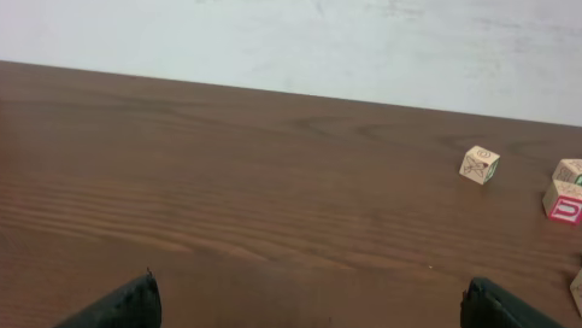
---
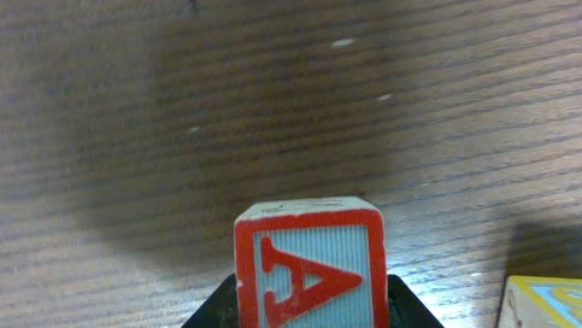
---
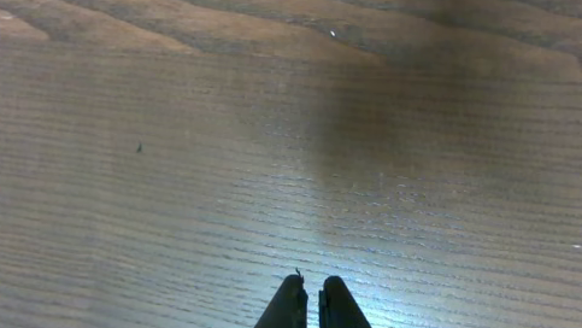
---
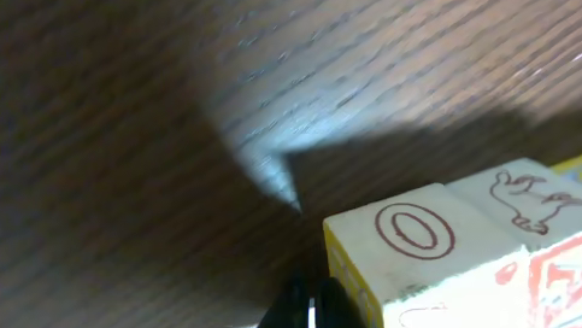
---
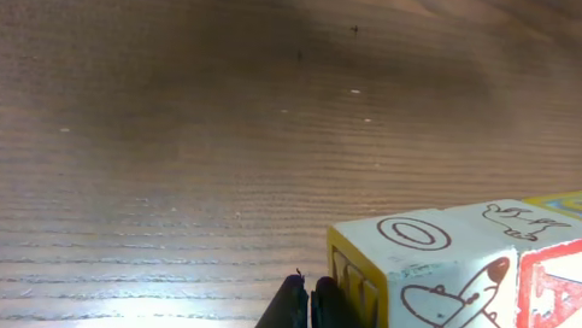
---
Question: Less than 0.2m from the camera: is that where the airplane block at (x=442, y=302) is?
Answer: yes

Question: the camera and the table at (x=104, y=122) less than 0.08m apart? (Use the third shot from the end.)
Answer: no

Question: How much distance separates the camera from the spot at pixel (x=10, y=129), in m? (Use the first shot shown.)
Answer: 0.470m

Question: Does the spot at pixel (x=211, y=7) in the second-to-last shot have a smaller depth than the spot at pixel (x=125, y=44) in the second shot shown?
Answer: yes

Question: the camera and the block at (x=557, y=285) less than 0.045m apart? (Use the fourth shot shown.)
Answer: no

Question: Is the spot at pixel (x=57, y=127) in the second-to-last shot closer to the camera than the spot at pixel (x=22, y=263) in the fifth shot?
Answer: yes

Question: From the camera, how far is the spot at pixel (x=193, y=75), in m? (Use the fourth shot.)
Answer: 0.070m

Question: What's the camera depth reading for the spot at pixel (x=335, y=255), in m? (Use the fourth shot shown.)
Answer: 0.085m

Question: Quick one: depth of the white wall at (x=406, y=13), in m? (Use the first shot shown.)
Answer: 0.531m

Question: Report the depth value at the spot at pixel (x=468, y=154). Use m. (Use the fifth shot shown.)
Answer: 0.248m

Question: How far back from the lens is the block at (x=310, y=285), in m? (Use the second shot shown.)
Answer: 0.077m

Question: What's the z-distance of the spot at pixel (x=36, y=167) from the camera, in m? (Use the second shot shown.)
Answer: 0.106m

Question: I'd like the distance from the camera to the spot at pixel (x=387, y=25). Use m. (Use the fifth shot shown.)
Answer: 0.227m

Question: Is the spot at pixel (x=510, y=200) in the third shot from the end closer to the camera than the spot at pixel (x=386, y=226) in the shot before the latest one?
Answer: no

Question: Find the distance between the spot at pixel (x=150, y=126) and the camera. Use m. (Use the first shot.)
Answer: 0.501m

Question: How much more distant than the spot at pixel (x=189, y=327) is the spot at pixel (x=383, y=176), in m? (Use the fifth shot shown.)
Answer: 0.034m

